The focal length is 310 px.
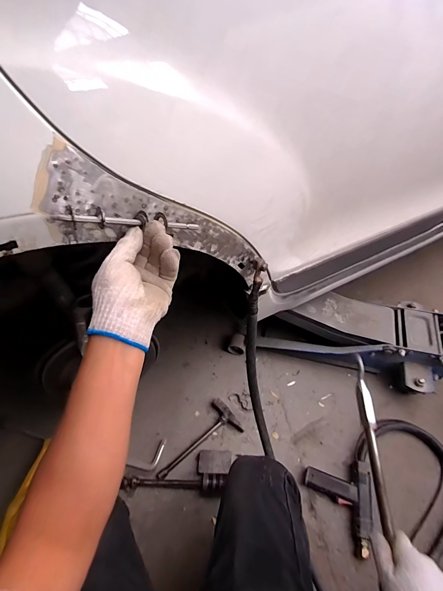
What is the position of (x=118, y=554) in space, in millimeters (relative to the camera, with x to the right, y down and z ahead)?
(-183, 461, 547)

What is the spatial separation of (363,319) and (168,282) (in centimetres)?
76.0

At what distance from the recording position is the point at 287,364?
105.2 centimetres

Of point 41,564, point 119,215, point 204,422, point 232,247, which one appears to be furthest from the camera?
point 204,422

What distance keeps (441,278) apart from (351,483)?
2.931 ft

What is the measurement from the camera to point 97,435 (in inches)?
12.24

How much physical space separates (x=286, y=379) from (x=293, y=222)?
0.608 metres

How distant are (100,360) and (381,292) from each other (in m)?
1.125

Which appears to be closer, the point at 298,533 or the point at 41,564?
the point at 41,564

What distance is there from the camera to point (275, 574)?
1.553ft

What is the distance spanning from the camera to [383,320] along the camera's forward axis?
0.954 m

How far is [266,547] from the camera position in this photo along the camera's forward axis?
0.498 m

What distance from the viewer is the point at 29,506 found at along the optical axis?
0.965 feet

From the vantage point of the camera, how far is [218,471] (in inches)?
32.83

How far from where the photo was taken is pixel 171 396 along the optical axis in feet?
3.312

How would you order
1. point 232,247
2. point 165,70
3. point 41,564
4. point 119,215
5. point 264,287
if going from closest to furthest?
point 41,564
point 119,215
point 232,247
point 264,287
point 165,70

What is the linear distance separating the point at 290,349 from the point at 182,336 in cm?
37.8

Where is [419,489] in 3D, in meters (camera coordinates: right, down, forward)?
(0.515, 0.504, 0.800)

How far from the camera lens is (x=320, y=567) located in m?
0.740

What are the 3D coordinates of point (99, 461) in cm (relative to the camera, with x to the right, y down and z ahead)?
(-12.3, 16.8, 31.1)

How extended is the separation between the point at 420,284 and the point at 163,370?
3.443 ft
